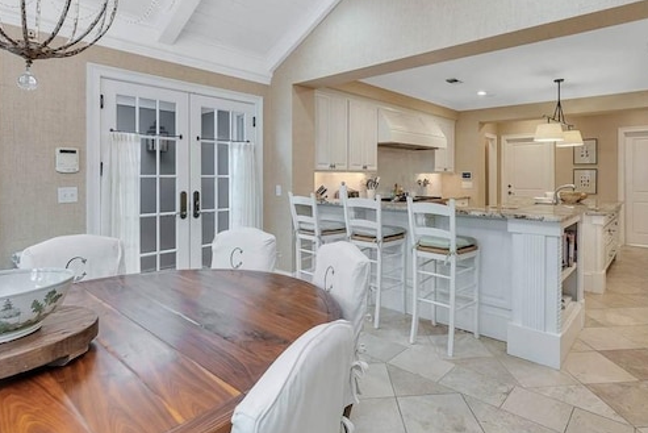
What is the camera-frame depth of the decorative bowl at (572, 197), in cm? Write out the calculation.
Opposite edges: (558, 197), (586, 197)
Real size across the view ~ 35.5 cm
Size in pixels = 586 - 558 = 28 px
Focal length ~ 390 px
Distance = focal length * real size / size in pixels = 390 * 35.5 / 28 = 494.5 cm
